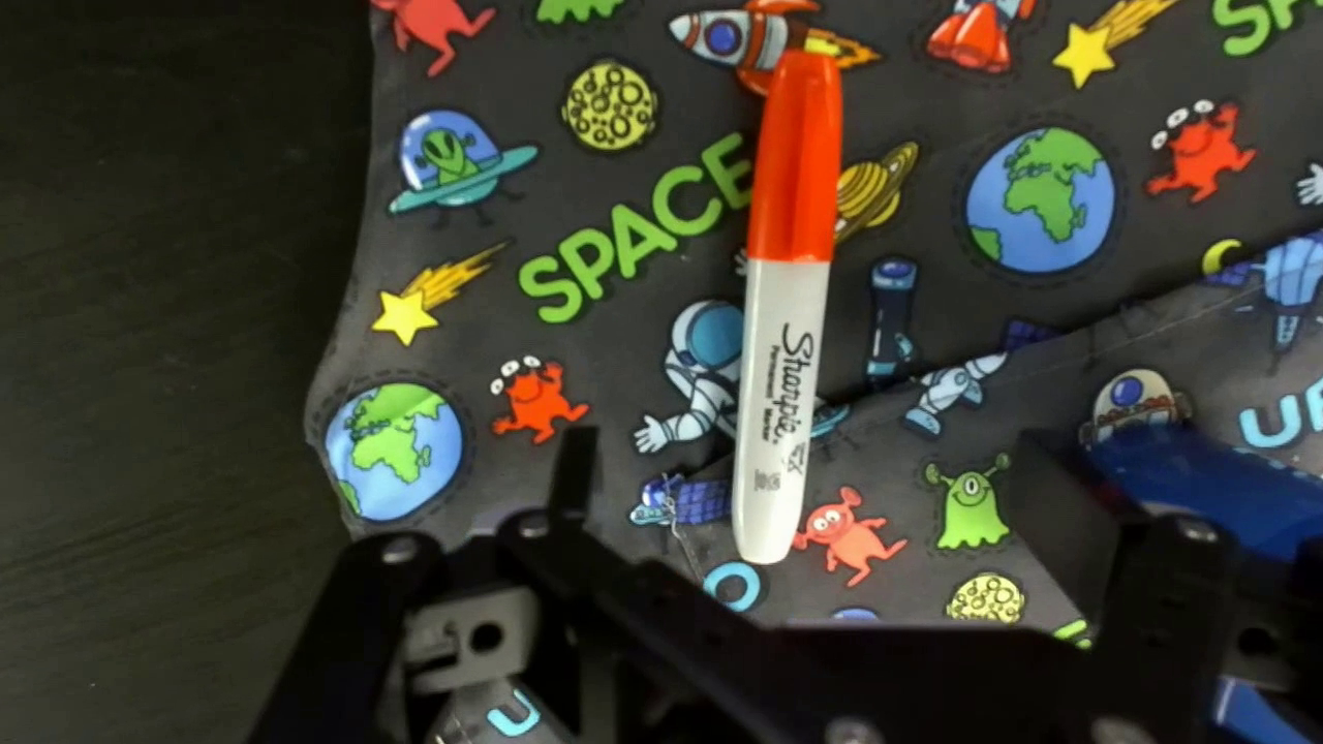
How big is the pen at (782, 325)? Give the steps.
Physical span ~ 13.7 cm
Edges: (762, 563), (807, 52)
Span in pixels = sqrt((807 - 762)**2 + (563 - 52)**2) = 513 px
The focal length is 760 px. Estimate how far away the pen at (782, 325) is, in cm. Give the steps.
Depth = focal length * physical span / span in pixels = 760 * 13.7 / 513 = 20.3 cm
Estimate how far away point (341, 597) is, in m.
0.097
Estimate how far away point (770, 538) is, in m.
0.216
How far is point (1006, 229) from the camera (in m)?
0.208
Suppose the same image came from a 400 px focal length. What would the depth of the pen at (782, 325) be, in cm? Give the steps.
Depth = focal length * physical span / span in pixels = 400 * 13.7 / 513 = 10.7 cm
